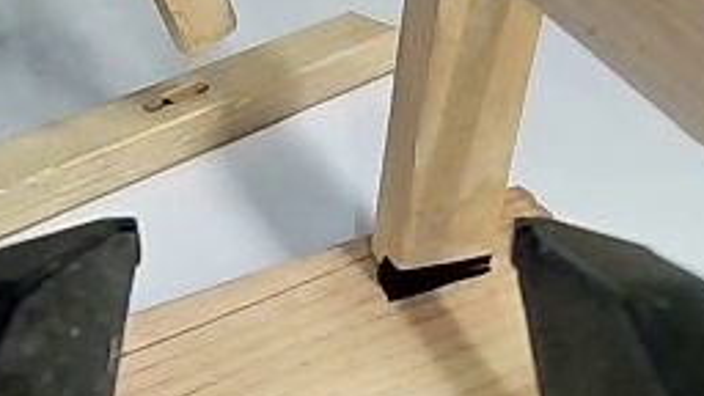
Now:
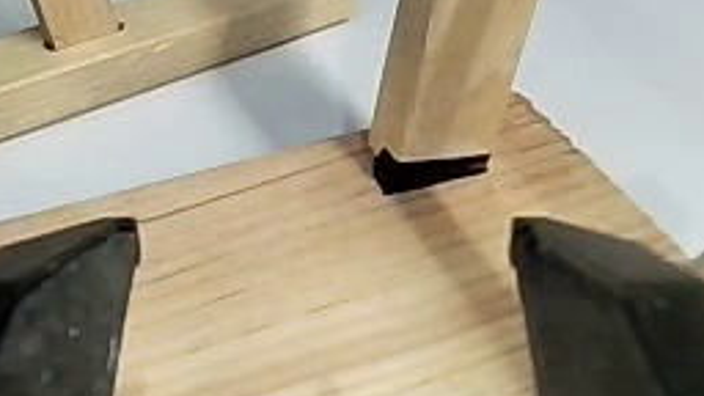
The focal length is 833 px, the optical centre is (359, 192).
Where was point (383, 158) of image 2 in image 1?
[385, 265]
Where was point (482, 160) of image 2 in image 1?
[484, 261]
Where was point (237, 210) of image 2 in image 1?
[250, 325]
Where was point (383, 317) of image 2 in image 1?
out of view
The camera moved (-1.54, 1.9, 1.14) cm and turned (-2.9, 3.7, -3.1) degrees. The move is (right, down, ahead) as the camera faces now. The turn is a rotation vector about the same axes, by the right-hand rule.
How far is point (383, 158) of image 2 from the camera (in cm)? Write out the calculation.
Same point in image 1: (385, 265)
Lens distortion: small
Without the rotation = (385, 265) rotated by (2.9, -3.7, 3.1) degrees = (328, 223)
Shift in y = 223 - 158 = 65 px
Pixels from centre = 223 - 192 = 31 px
Depth = (focal length * move down - pixels from centre * move ahead) / shift = (833 * 1.9 - 31 * 1.14) / 65 = (1582.7 - 35.34) / 65 = 1547.36 / 65 = 23.8 cm
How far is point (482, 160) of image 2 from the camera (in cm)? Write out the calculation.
Same point in image 1: (484, 261)
Lens distortion: small
Without the rotation = (484, 261) rotated by (2.9, -3.7, 3.1) degrees = (426, 223)
Shift in y = 223 - 160 = 63 px
Pixels from centre = 223 - 192 = 31 px
Depth = (focal length * move down - pixels from centre * move ahead) / shift = (833 * 1.9 - 31 * 1.14) / 63 = (1582.7 - 35.34) / 63 = 1547.36 / 63 = 24.6 cm
